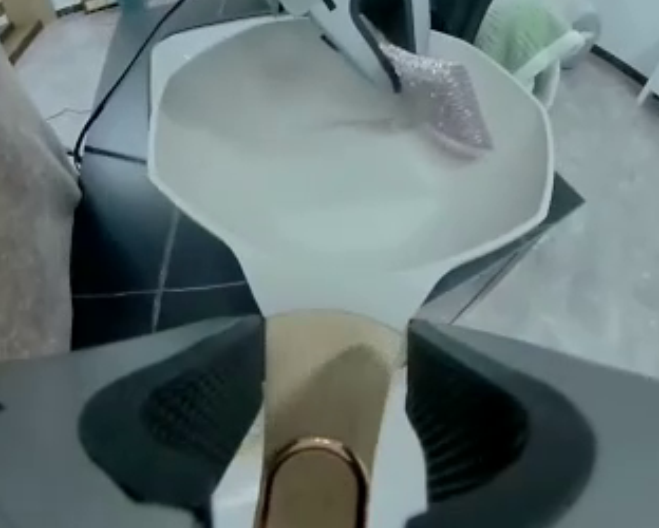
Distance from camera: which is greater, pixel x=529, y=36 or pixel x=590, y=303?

pixel x=590, y=303

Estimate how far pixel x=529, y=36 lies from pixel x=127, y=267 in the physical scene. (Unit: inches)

37.0

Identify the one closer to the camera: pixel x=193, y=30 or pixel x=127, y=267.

pixel x=127, y=267

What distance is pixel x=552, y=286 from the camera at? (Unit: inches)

42.2

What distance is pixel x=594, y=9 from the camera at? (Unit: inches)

64.4

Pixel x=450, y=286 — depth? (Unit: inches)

9.6

